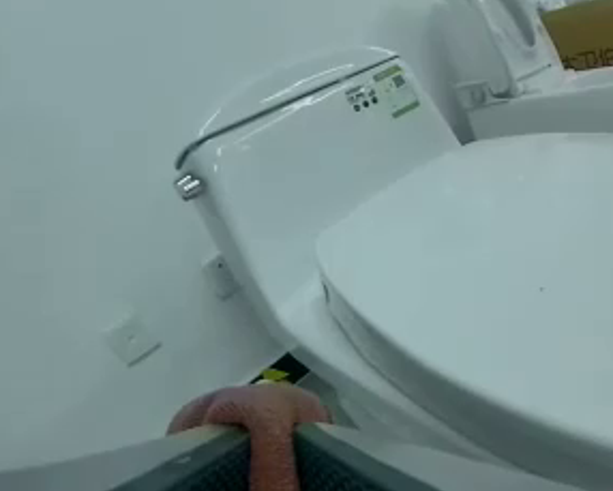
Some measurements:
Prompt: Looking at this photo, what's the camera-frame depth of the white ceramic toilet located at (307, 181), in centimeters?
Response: Looks like 41.1 centimeters.

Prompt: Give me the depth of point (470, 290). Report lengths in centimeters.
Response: Roughly 17.0 centimeters.

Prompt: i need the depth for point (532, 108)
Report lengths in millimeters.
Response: The camera is 729 millimeters from point (532, 108).

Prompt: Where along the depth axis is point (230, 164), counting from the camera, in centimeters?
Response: It's 37.4 centimeters away.

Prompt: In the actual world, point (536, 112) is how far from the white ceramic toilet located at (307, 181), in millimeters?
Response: It's about 725 millimeters.

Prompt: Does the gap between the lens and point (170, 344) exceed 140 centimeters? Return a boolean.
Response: false

